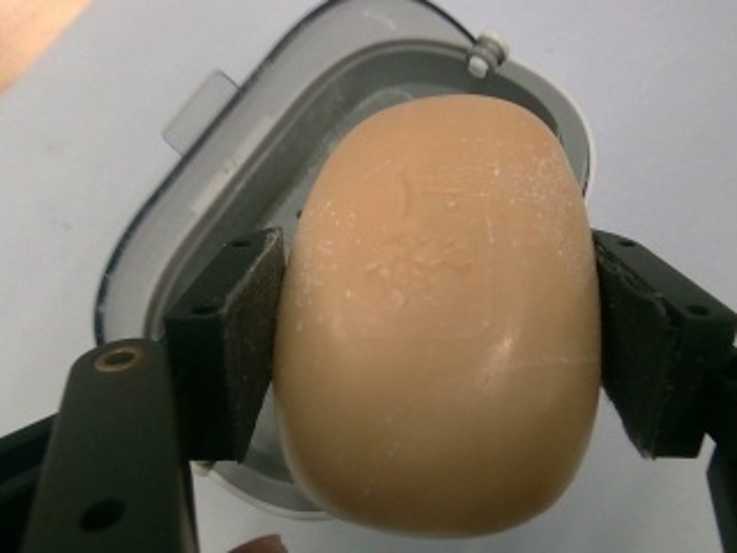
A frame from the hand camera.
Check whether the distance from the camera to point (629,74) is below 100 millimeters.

no

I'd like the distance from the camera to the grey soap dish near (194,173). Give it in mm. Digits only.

118

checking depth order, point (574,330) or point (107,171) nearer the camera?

point (574,330)

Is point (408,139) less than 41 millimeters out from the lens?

no

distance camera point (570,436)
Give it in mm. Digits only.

79

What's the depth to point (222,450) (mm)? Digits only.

80

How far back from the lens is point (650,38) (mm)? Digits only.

181

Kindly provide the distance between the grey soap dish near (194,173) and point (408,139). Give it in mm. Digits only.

54

